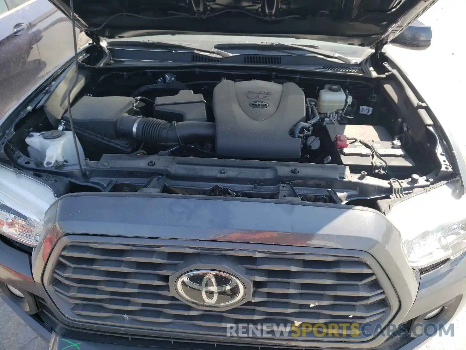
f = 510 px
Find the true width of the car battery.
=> 0.18m.
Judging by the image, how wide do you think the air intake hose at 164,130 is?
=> 0.09m.
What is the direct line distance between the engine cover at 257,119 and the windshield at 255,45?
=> 0.77m.
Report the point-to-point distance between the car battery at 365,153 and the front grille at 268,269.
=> 0.63m.
